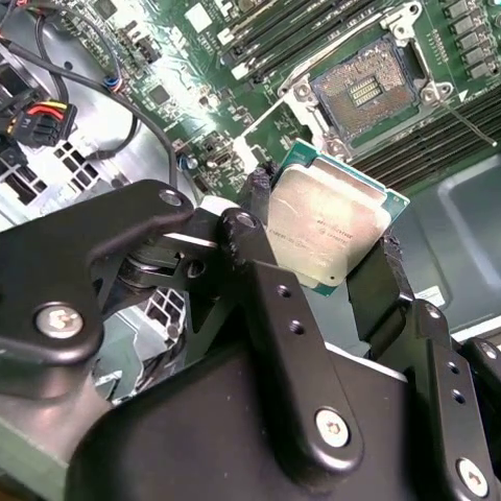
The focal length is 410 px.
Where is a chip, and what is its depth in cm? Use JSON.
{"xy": [327, 224], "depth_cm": 14.5}
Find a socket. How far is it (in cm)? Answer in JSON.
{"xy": [363, 88], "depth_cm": 27.7}
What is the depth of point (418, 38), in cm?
26.0
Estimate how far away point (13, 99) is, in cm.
22.1
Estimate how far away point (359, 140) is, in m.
0.298
